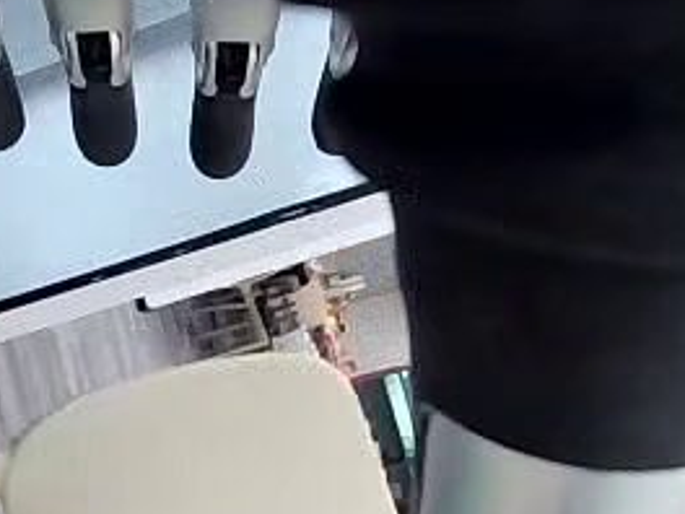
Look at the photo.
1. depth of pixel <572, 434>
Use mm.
About 67 millimeters.
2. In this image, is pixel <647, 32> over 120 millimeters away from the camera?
No
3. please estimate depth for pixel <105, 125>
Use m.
It's 0.159 meters away.
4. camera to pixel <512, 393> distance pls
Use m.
The depth is 0.066 meters.
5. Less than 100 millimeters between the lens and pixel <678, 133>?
Yes
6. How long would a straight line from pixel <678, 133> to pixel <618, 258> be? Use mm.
Around 9 millimeters, point to point.
